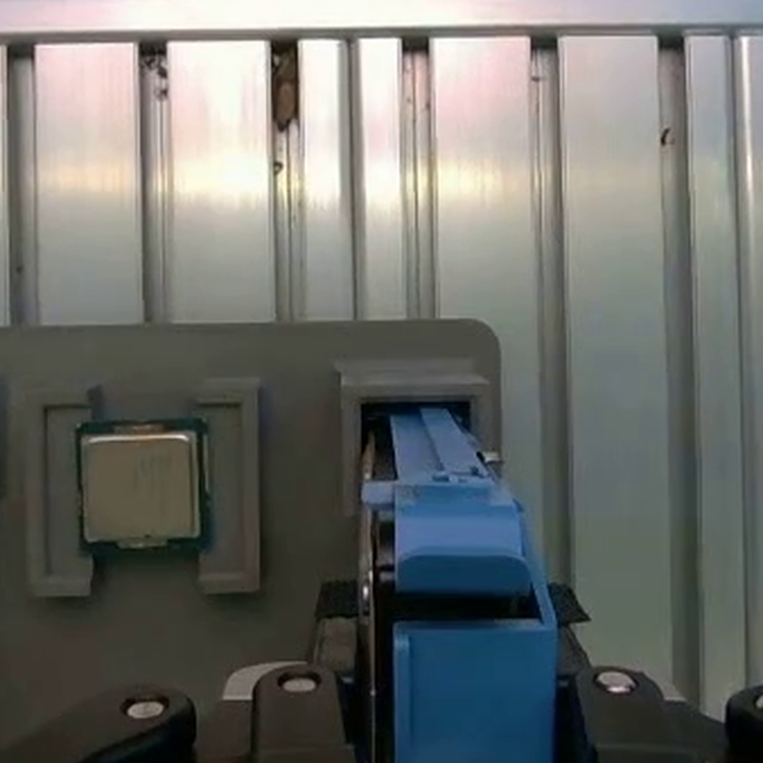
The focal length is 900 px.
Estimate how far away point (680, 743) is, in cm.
10.0
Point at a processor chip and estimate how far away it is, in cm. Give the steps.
Position in the image: (143, 502)
Edges: (139, 424), (143, 548)
Size in the image = √((143 - 139)² + (548 - 424)²) = 124 px
Actual size ≈ 3.4 cm
Depth = focal length × actual size / size in the image = 900 × 3.4 / 124 = 24.7 cm
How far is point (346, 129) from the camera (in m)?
0.273
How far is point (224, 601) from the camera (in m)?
0.259
